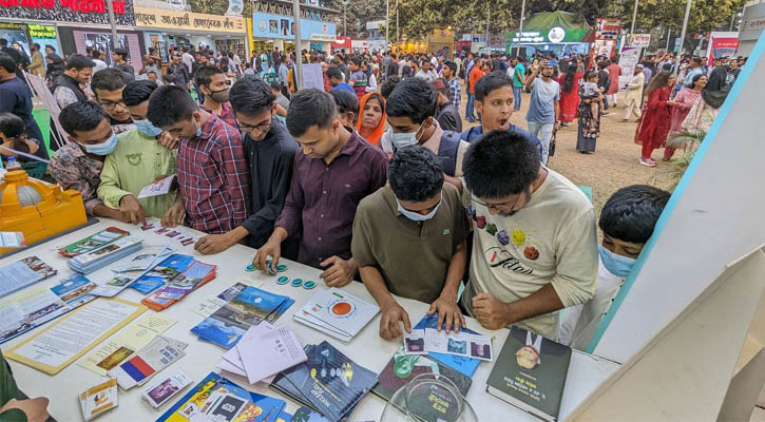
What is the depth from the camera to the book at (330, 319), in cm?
166.5
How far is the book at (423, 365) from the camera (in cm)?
138.3
